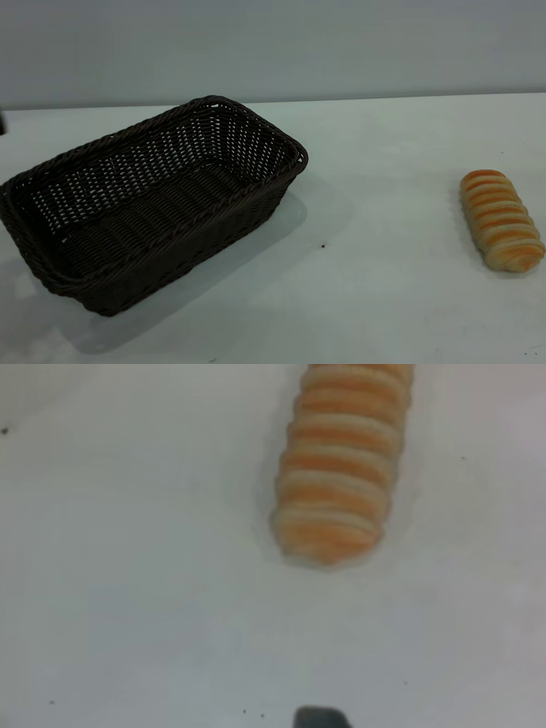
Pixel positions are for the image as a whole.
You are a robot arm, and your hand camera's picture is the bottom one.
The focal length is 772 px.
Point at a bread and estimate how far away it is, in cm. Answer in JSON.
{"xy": [345, 437], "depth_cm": 41.2}
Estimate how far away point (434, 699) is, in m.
0.407
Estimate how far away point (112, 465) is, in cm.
46.7
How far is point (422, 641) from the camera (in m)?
0.417
